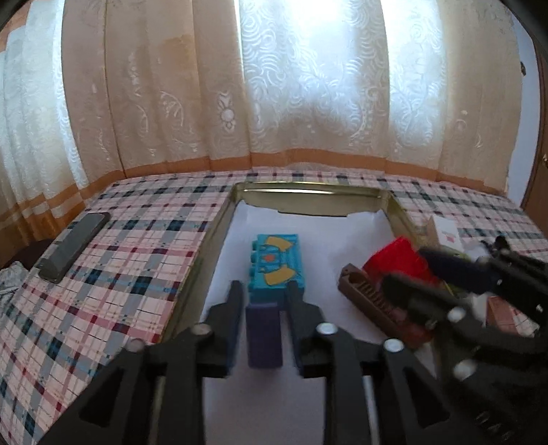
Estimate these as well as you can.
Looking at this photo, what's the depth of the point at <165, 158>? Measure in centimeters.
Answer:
42.6 centimeters
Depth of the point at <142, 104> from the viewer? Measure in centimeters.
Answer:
34.2 centimeters
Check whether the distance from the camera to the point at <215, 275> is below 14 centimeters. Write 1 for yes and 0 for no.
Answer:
0
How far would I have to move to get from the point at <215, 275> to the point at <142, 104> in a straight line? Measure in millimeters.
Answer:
387 millimeters
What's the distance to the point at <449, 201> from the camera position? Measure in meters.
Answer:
0.341 meters
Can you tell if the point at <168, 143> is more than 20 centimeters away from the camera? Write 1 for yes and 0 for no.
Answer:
1
